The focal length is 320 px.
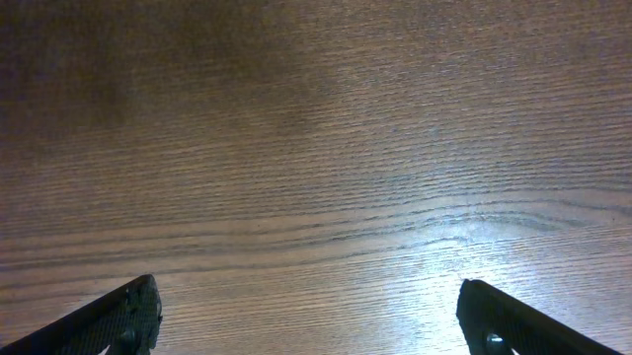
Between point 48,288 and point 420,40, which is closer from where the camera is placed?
point 420,40

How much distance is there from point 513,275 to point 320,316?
0.364 ft

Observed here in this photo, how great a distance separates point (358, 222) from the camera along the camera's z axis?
16.9 centimetres

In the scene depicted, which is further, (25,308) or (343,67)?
(25,308)

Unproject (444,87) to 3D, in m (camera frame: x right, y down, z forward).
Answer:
(0.064, -0.043, 0.156)

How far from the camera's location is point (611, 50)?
0.504 ft

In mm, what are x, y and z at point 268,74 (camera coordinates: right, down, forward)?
(-21, -49, 152)

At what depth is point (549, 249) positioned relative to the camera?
0.175m

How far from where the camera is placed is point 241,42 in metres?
0.149

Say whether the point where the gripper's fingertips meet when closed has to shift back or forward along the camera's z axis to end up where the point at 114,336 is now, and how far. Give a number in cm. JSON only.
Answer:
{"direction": "back", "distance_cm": 2.2}

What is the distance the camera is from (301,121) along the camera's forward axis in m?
0.158

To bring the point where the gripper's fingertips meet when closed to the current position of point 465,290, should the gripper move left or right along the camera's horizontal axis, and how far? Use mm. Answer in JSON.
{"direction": "right", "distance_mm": 45}

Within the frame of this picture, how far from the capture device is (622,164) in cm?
16.6

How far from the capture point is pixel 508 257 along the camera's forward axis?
176 millimetres

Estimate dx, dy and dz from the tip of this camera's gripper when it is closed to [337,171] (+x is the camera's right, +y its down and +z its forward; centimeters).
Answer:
(1.2, -3.7, 6.8)

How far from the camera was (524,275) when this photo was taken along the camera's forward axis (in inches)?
7.03

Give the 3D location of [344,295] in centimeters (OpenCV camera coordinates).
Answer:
(1.7, 6.6, 17.8)

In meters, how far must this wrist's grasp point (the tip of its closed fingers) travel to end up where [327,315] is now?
0.097

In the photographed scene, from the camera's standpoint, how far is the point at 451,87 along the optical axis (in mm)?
156

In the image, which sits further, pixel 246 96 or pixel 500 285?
pixel 500 285

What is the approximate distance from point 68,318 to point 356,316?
0.482 feet

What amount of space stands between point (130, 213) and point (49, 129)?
55 mm

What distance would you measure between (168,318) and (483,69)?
212 millimetres

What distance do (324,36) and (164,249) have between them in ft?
0.446

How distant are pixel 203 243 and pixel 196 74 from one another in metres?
0.086
